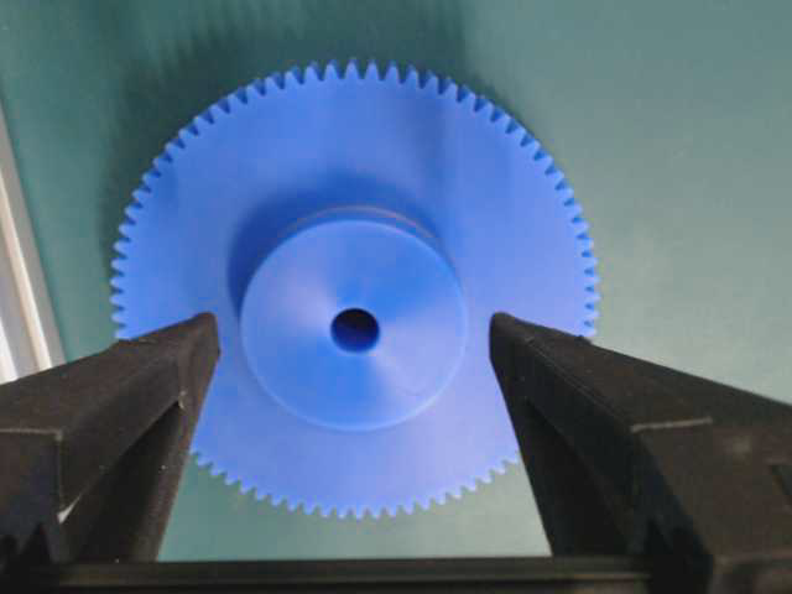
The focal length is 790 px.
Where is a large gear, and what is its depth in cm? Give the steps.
Position in the image: (309, 187)
Edge pixels: (236, 92), (484, 483)
Apparent size = sqrt((484 - 236)**2 + (483 - 92)**2) = 463 px
Real size ~ 13.1 cm
Distance from the camera = focal length * real size / apparent size = 790 * 13.1 / 463 = 22.4 cm
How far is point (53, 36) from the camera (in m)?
0.204
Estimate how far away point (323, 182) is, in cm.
20.5
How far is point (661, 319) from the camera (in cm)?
23.4
